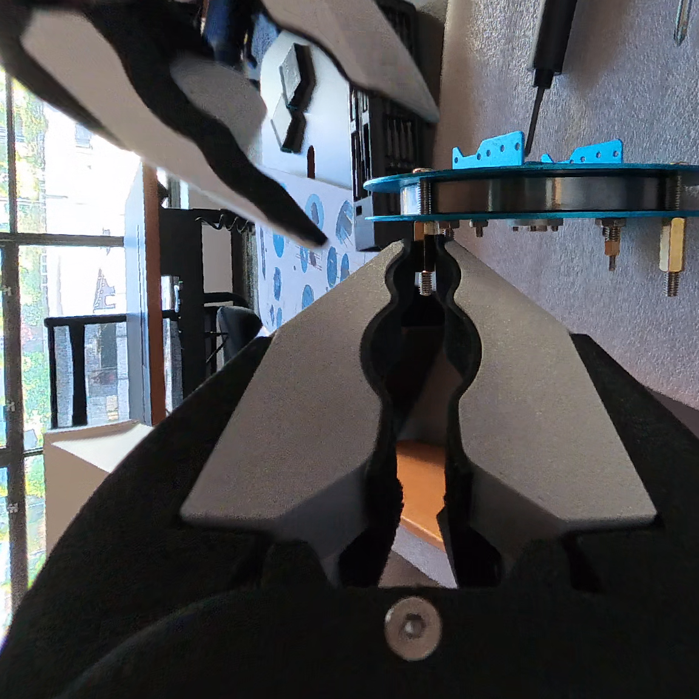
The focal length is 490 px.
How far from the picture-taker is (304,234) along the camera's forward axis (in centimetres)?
17.0

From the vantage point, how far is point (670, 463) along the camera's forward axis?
67mm

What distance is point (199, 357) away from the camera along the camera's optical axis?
1424 millimetres

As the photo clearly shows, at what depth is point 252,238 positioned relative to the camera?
10.309ft

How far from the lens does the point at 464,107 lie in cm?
27.1

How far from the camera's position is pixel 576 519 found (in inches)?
2.49

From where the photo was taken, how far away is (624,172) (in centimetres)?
10.4

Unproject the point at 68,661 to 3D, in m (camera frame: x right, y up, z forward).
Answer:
(-0.028, -0.032, 0.062)

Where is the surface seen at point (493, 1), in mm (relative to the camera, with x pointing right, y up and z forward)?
(81, 195, 240)

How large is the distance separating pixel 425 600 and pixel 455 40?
1.023 feet

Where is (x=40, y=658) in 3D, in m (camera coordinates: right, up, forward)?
(-0.031, -0.031, 0.063)

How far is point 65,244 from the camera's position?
317.6cm

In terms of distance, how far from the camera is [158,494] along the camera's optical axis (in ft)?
0.25
